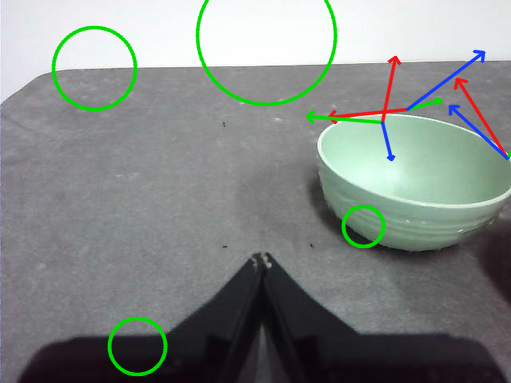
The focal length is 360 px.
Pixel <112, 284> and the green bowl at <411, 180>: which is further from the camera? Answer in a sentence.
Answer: The green bowl at <411, 180> is more distant.
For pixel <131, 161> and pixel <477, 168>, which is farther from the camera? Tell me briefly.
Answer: Pixel <131, 161>.
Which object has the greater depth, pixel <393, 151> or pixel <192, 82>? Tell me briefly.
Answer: Looks like pixel <192, 82>.
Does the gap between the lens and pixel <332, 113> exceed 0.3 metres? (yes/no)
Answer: Yes.
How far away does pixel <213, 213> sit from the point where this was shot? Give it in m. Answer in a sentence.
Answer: It's roughly 0.346 metres from the lens.
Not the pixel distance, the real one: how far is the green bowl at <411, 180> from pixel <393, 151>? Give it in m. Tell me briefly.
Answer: Around 0.033 metres.
